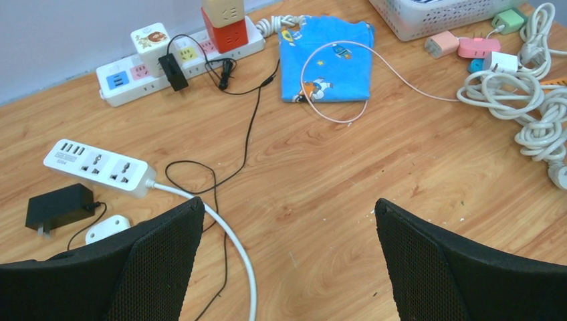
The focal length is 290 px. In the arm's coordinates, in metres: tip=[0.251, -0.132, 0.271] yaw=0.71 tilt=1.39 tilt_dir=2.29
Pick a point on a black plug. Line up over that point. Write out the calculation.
Black plug: pixel (174, 73)
Going straight down, the gripper lands at: (295, 277)
Offset right in the picture: about -0.194 m
Offset up in the picture: about 0.288 m
Picture right, in the arm's axes = (cos(yaw), sin(yaw)) = (cos(0.71), sin(0.71)) = (0.758, 0.652)
Picture up, in the arm's axes = (-sin(yaw), cos(yaw)) = (-0.652, 0.758)
Move = offset right * picture right + offset up * picture up = -0.194 * (0.758, 0.652) + 0.288 * (-0.652, 0.758) = (-0.335, 0.092) m
Target = tip + move = (0.251, -0.132) + (-0.335, 0.092) = (-0.084, -0.040) m
Distance to move = sqrt((-0.335)^2 + 0.092^2) = 0.347 m
Already lined up (within 0.02 m)? 0.347 >= 0.02, so no
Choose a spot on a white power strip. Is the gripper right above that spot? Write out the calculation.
White power strip: pixel (107, 168)
Going straight down, the gripper lands at: (295, 277)
Offset right in the picture: about -0.276 m
Offset up in the picture: about 0.137 m
Picture right, in the arm's axes = (cos(yaw), sin(yaw)) = (cos(0.71), sin(0.71)) = (0.758, 0.652)
Picture up, in the arm's axes = (-sin(yaw), cos(yaw)) = (-0.652, 0.758)
Move = offset right * picture right + offset up * picture up = -0.276 * (0.758, 0.652) + 0.137 * (-0.652, 0.758) = (-0.299, -0.076) m
Target = tip + move = (0.251, -0.132) + (-0.299, -0.076) = (-0.048, -0.208) m
Distance to move = sqrt((-0.299)^2 + (-0.076)^2) = 0.309 m
Lined up (within 0.02 m)? 0.309 >= 0.02, so no
